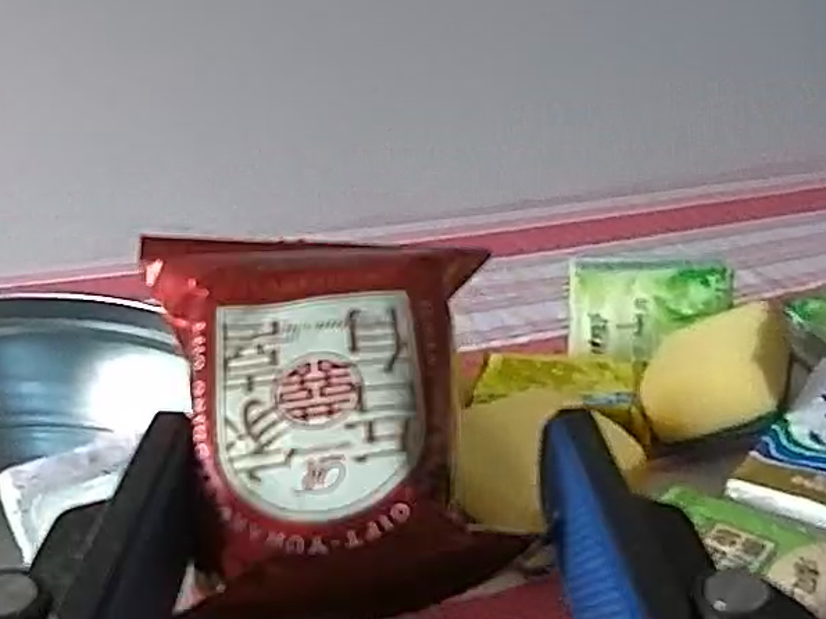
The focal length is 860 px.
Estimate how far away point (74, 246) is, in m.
0.555
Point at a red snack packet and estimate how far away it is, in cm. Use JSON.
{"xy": [313, 346], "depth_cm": 10.5}
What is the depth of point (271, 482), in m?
0.097
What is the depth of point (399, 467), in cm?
9.9
